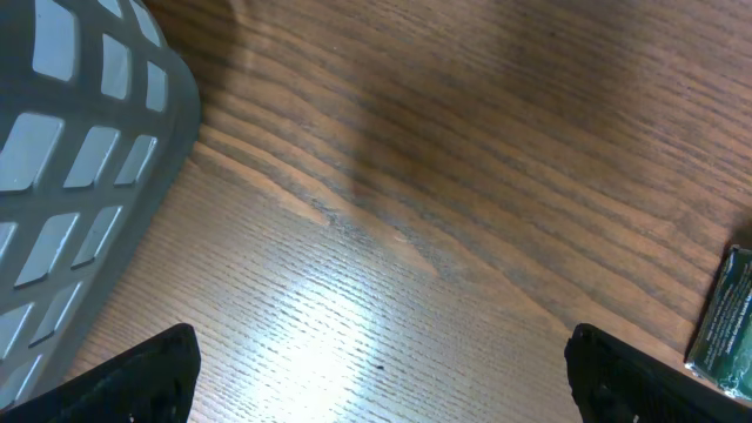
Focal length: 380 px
For the fingertips to be even with the dark green packet, the arm must advance 2.2 inches.
Along the gripper's pointing direction, the grey basket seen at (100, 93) lies ahead of the fingertips by 2.1 inches.
Seen from the wrist camera, the dark green packet sits off the gripper axis vertically, at 2.5 inches down.
Aligning the TCP with the grey basket requires a shift to the left.
The up/down move of the end effector in its own frame that lines it up with the grey basket is 2.1 inches up.
With respect to the gripper tips, the lateral displacement of the dark green packet is 6.1 inches to the right.
